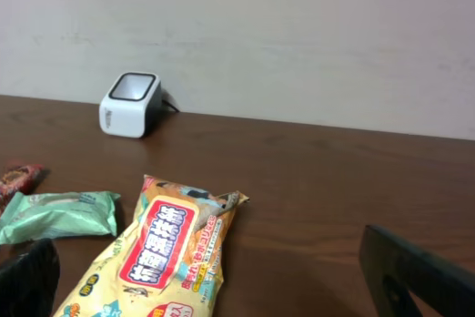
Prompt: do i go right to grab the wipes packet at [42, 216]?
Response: no

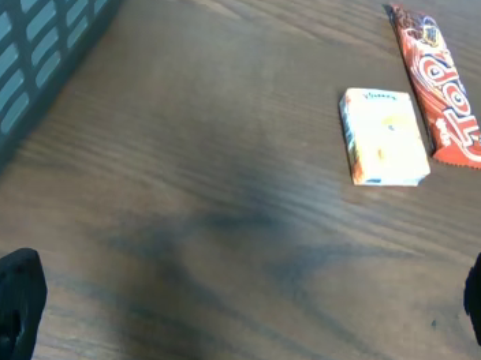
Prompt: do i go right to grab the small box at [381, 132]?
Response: yes

